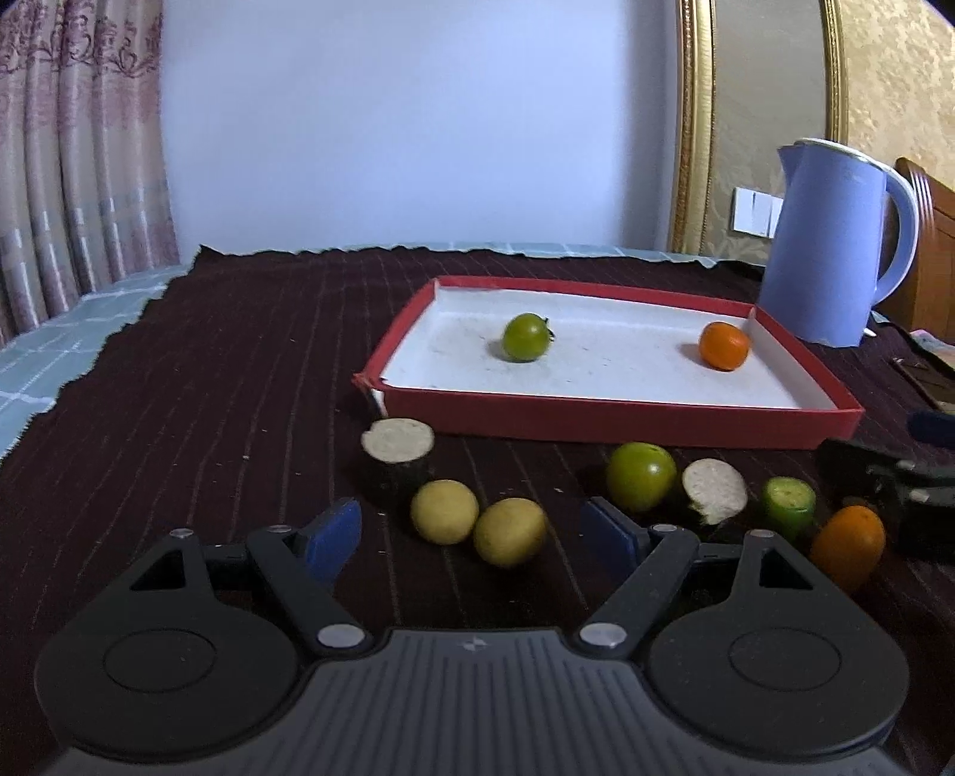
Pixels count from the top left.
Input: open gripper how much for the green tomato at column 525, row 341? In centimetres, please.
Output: 3
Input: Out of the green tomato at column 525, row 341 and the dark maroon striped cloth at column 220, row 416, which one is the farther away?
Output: green tomato
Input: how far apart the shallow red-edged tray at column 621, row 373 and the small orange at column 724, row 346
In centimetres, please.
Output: 9
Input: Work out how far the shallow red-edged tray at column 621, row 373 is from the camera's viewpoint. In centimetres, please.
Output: 31
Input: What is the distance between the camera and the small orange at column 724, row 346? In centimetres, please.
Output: 30
